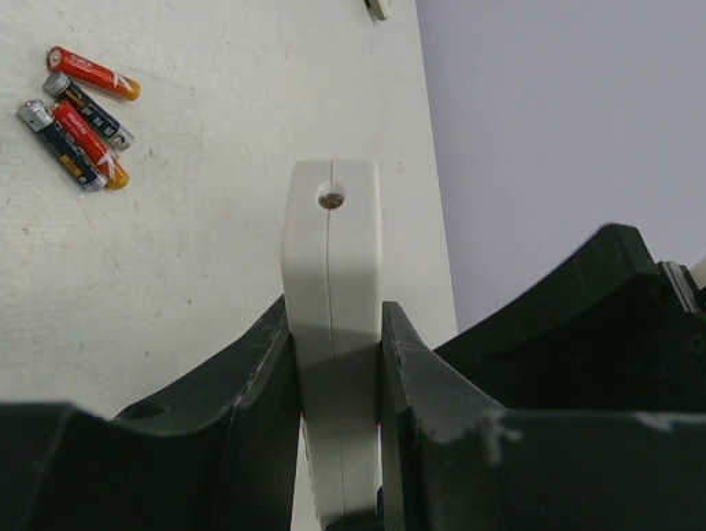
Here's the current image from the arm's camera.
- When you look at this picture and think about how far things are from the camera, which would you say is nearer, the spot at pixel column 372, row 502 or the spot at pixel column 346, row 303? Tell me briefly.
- the spot at pixel column 346, row 303
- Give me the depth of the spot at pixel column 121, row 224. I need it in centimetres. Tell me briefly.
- Roughly 25.1 cm from the viewpoint.
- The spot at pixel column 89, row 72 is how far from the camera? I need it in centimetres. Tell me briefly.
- About 23.0 cm from the camera.
